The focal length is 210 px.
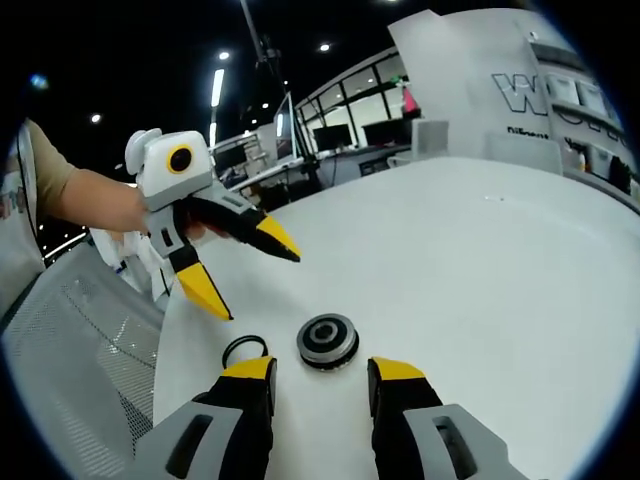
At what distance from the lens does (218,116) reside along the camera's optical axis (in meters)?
2.999

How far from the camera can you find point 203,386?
131mm

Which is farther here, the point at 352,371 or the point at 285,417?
the point at 352,371

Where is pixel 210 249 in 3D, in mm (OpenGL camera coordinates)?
(-253, 15, -435)

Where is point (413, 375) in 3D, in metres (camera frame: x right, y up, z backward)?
(0.040, -0.053, -0.077)

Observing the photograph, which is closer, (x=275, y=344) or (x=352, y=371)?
(x=352, y=371)

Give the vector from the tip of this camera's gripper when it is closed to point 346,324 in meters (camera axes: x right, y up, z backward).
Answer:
(0.013, 0.015, -0.014)

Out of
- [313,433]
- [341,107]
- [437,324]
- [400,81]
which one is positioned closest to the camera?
[313,433]

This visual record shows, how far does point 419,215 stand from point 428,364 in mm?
257

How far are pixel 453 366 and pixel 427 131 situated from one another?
1609 millimetres

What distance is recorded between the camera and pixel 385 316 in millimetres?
160

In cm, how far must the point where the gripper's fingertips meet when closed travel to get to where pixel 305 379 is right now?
2.8

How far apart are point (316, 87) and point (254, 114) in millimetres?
1389

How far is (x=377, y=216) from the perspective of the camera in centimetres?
35.1

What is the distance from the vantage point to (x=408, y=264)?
21.1 centimetres

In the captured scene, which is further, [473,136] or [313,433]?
[473,136]

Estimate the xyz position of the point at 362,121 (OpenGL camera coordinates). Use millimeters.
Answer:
(685, 2280, -3035)

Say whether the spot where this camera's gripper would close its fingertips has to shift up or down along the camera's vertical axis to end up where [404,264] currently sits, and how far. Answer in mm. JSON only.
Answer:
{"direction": "up", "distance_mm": 53}

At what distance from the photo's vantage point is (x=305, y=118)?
3886 millimetres

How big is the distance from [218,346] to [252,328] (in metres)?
0.039

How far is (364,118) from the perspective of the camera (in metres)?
2.962

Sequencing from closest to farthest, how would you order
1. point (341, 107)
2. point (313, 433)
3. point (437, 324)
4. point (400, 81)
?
point (313, 433), point (437, 324), point (400, 81), point (341, 107)

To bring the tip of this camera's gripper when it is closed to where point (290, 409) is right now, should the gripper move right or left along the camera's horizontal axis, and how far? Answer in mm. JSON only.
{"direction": "left", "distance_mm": 24}

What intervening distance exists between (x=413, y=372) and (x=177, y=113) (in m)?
3.886

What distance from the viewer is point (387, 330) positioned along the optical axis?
0.485 feet

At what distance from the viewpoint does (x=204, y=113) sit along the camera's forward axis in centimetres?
264.1

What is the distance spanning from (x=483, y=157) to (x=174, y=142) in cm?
239.7
